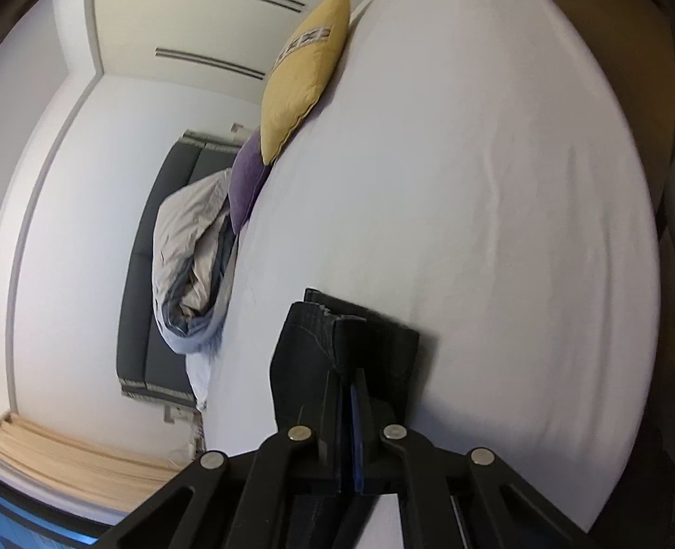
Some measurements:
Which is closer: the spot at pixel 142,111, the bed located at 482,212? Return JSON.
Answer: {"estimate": "bed located at 482,212"}
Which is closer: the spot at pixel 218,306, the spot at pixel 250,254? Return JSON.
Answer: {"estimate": "spot at pixel 250,254"}
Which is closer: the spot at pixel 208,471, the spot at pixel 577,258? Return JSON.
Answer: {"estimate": "spot at pixel 208,471"}
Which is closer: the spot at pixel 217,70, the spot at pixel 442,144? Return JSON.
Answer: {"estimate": "spot at pixel 442,144"}
